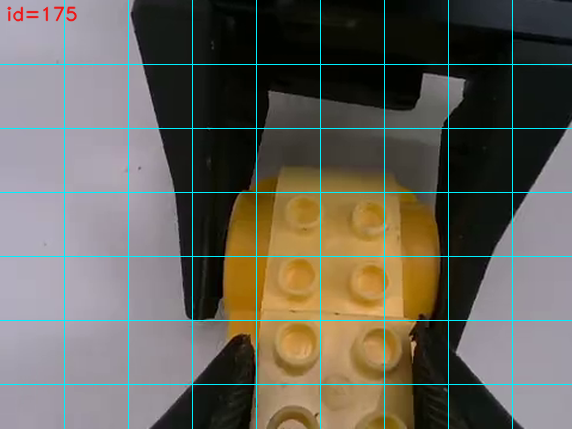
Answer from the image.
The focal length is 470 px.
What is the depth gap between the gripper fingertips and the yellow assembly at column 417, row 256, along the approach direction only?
2.2 centimeters
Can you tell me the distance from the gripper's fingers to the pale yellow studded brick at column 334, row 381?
0.5 centimeters
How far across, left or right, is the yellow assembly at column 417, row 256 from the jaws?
right: 2.0 centimeters
